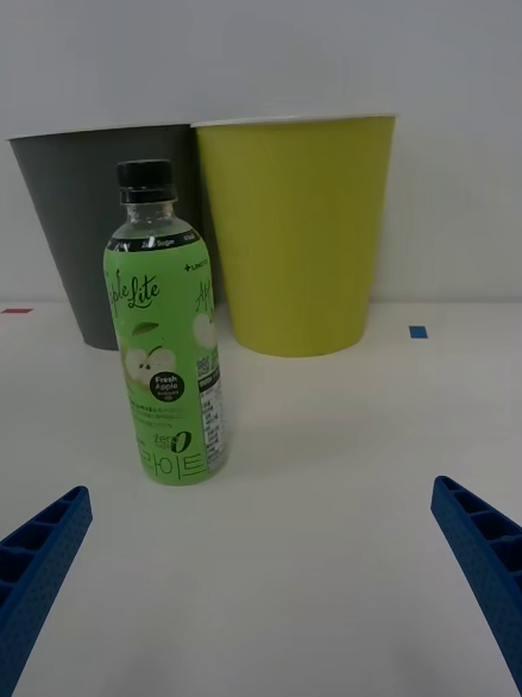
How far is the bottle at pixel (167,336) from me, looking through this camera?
27.1 cm
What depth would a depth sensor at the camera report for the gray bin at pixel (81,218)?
46.1 cm
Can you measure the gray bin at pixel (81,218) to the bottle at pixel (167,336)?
25.6 cm
